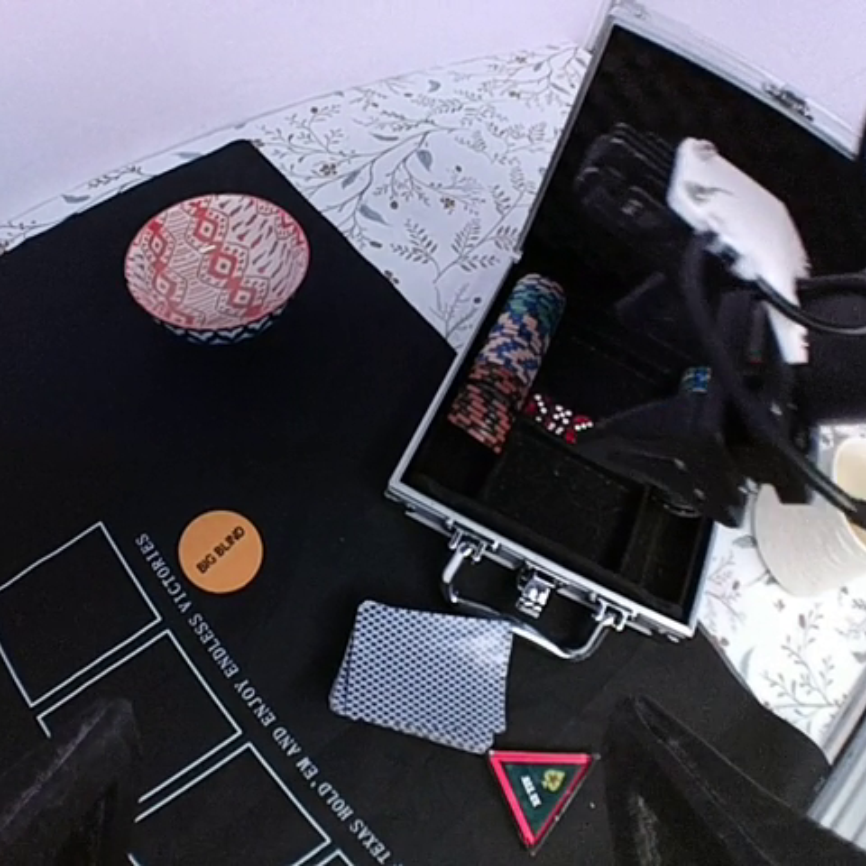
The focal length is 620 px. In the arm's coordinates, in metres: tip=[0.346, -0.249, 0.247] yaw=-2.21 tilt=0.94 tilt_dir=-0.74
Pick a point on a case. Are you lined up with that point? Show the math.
Case: pixel (605, 540)
Where the gripper would land if lowered vertically: (315, 727)
Offset right in the picture ≈ 0.179 m
Offset up in the picture ≈ 0.109 m
Picture right, in the arm's axes = (cos(yaw), sin(yaw)) = (cos(-2.21), sin(-2.21)) = (-0.597, -0.803)
Picture up, in the arm's axes = (-sin(yaw), cos(yaw)) = (0.803, -0.597)
Move = offset right × picture right + offset up × picture up = 0.179 × (-0.597, -0.803) + 0.109 × (0.803, -0.597) = (-0.019, -0.209) m
Goal = tip + move = (0.346, -0.249) + (-0.019, -0.209) = (0.327, -0.458) m
Distance to move = √((-0.019)² + (-0.209)²) = 0.210 m
Lined up (within 0.02 m)? 0.210 ≥ 0.02, so no
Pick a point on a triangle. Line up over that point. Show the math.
Triangle: pixel (542, 783)
Where the gripper would land if lowered vertically: (315, 727)
Offset right in the picture ≈ 0.127 m
Offset up in the picture ≈ -0.037 m
Picture right, in the arm's axes = (cos(yaw), sin(yaw)) = (cos(-2.21), sin(-2.21)) = (-0.597, -0.803)
Picture up, in the arm's axes = (-sin(yaw), cos(yaw)) = (0.803, -0.597)
Move = offset right × picture right + offset up × picture up = 0.127 × (-0.597, -0.803) + (-0.037) × (0.803, -0.597) = (-0.106, -0.080) m
Goal = tip + move = (0.346, -0.249) + (-0.106, -0.080) = (0.240, -0.329) m
Distance to move = √((-0.106)² + (-0.080)²) = 0.133 m
Lined up already (within 0.02 m)? 0.133 ≥ 0.02, so no
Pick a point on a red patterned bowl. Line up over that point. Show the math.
Red patterned bowl: pixel (217, 262)
Where the gripper would land if lowered vertically: (315, 727)
Offset right in the picture ≈ -0.082 m
Offset up in the picture ≈ 0.301 m
Picture right, in the arm's axes = (cos(yaw), sin(yaw)) = (cos(-2.21), sin(-2.21)) = (-0.597, -0.803)
Picture up, in the arm's axes = (-sin(yaw), cos(yaw)) = (0.803, -0.597)
Move = offset right × picture right + offset up × picture up = -0.082 × (-0.597, -0.803) + 0.301 × (0.803, -0.597) = (0.291, -0.114) m
Goal = tip + move = (0.346, -0.249) + (0.291, -0.114) = (0.637, -0.363) m
Distance to move = √(0.291² + (-0.114)²) = 0.313 m
Lined up already (within 0.02 m)? 0.313 ≥ 0.02, so no
